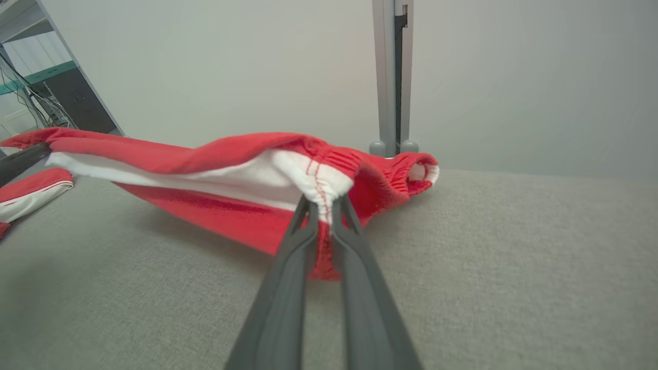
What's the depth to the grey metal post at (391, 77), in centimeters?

Roughly 48 cm from the viewpoint.

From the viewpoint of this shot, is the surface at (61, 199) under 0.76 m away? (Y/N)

Y

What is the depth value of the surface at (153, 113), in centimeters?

79 cm or so.

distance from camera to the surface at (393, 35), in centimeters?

44 cm, roughly.

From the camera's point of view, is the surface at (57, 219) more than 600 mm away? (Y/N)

N

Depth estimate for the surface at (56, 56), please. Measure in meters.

About 1.89 m from the camera.

